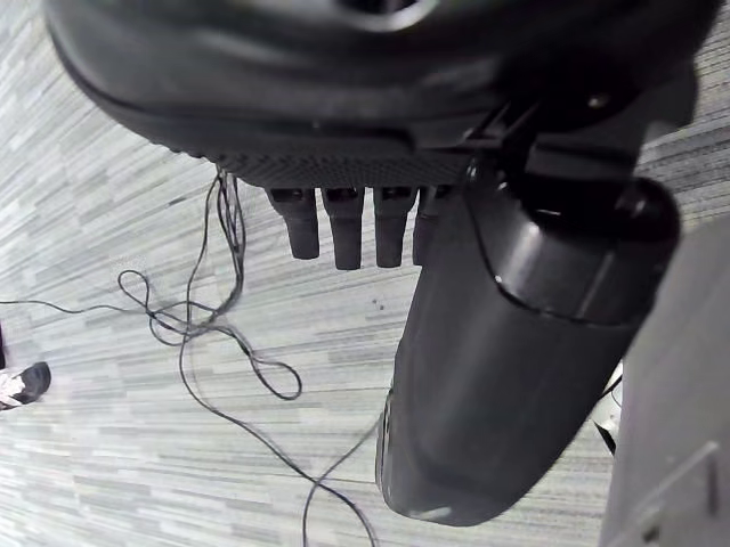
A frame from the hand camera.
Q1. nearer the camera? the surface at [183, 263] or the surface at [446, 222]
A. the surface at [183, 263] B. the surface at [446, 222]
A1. B

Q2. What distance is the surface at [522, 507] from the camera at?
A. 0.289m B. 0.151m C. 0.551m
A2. C

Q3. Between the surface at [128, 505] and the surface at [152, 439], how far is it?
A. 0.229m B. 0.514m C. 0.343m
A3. C

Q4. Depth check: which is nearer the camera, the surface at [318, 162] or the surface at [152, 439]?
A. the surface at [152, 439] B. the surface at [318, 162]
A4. B

